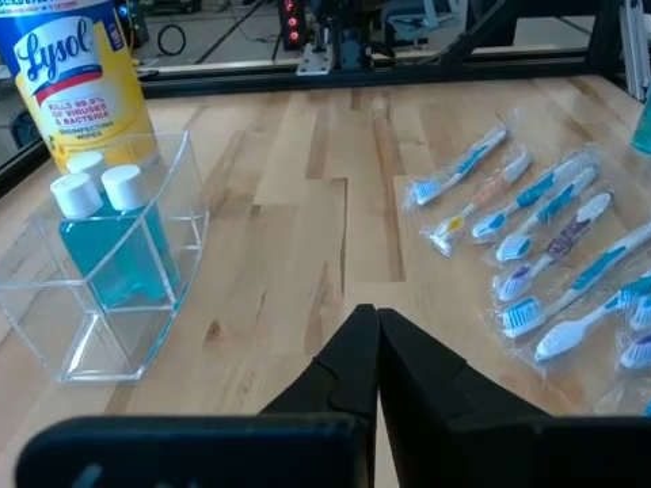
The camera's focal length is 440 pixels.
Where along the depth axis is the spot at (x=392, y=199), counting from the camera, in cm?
39.8 cm, roughly.
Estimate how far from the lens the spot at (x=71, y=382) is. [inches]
It's about 10.3 in away.
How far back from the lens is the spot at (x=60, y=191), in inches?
That's 10.2 in.
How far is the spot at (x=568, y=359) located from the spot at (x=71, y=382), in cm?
I get 29.0 cm.
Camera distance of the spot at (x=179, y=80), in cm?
Approximately 69.4 cm.
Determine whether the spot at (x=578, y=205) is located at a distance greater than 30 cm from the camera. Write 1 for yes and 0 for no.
1
